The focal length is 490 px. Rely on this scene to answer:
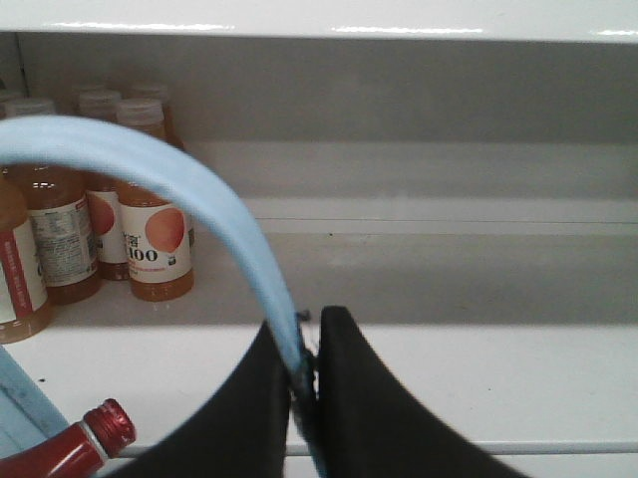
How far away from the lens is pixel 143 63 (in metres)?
0.58

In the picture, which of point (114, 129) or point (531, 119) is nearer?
point (114, 129)

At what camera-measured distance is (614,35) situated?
0.738ft

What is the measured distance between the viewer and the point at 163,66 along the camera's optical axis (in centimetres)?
57.9

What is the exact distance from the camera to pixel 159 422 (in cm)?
37.0

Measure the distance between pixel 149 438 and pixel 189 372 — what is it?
0.07m

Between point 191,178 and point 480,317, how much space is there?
46.7 centimetres

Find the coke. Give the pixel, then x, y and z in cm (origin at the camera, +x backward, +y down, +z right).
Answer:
(86,445), at (-25.9, 11.9, -11.7)

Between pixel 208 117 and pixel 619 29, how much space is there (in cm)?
46.3

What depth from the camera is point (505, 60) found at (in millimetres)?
574

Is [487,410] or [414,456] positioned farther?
[487,410]

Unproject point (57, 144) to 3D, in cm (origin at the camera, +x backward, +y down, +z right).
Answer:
(-9.0, -1.4, -4.6)

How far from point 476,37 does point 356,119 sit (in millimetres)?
385

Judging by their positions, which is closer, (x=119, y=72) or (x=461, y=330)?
(x=461, y=330)

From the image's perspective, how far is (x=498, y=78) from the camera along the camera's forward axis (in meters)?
0.58

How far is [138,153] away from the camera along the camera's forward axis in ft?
0.31

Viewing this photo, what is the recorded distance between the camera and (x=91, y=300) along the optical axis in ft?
1.67

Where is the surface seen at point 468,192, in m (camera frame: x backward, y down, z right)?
(-0.645, -0.034, 0.207)
